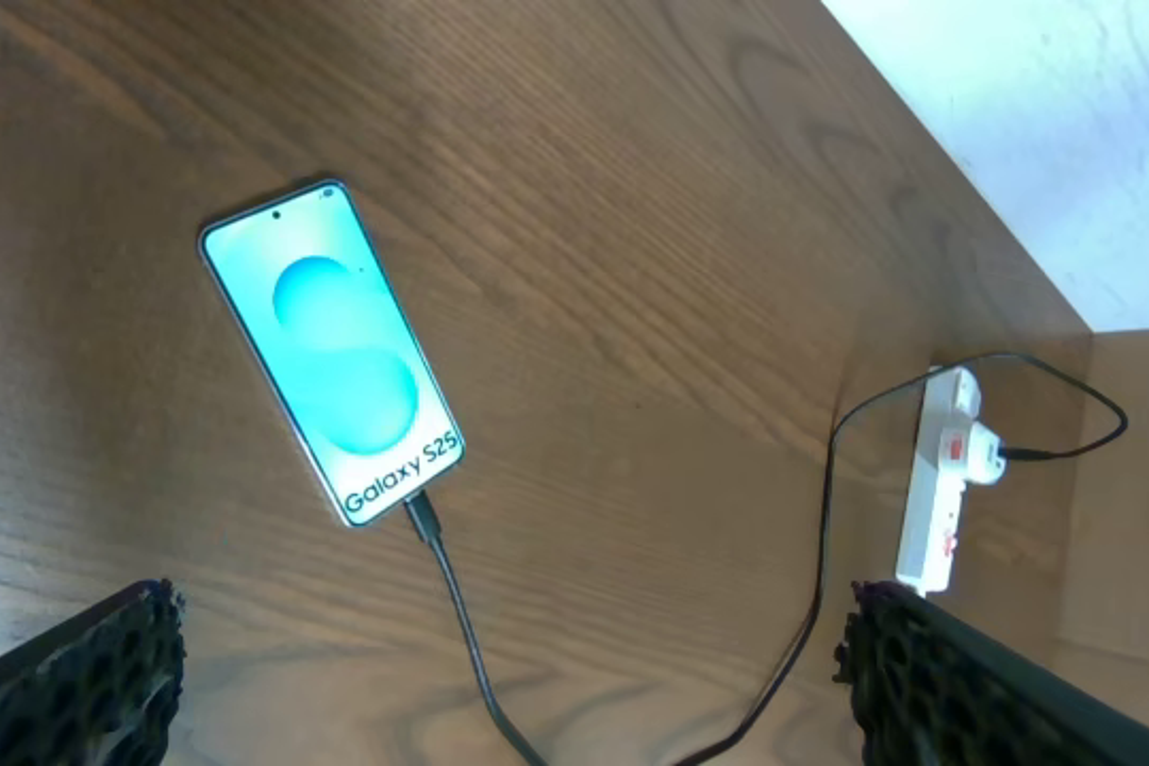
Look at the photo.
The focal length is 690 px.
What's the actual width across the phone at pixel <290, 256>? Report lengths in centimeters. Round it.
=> 7 cm
